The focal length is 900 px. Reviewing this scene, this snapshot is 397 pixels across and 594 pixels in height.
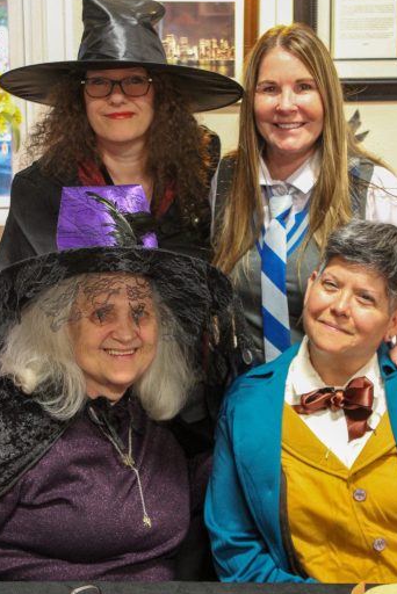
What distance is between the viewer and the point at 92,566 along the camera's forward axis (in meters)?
1.76

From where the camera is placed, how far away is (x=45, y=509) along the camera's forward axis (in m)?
1.75

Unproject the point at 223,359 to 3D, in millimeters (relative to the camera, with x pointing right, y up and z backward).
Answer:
(55, -137, -1971)

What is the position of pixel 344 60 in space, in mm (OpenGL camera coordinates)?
(509, 825, -3119)

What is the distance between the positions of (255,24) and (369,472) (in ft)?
6.20

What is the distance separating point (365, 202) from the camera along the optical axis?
2.18 metres

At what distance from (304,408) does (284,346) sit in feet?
1.42

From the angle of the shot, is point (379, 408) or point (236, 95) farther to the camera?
point (236, 95)

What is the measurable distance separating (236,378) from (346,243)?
408mm

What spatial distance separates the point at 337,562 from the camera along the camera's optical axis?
1701 millimetres

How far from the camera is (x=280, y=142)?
7.10 ft

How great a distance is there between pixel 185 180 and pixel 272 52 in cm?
39

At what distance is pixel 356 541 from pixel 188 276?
0.61 m

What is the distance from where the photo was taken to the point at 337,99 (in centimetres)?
215

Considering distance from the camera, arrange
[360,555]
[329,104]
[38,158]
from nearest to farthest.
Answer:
[360,555], [329,104], [38,158]

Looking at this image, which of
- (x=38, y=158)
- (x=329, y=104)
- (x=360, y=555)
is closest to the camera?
(x=360, y=555)

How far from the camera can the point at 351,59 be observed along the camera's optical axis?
3118mm

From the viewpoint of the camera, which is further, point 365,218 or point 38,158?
point 38,158

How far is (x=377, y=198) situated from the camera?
7.15 feet

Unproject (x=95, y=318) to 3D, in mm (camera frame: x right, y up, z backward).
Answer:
(-210, -44, -1834)

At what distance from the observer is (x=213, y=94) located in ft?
7.89

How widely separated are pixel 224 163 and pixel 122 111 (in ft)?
1.02

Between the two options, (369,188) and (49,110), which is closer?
(369,188)
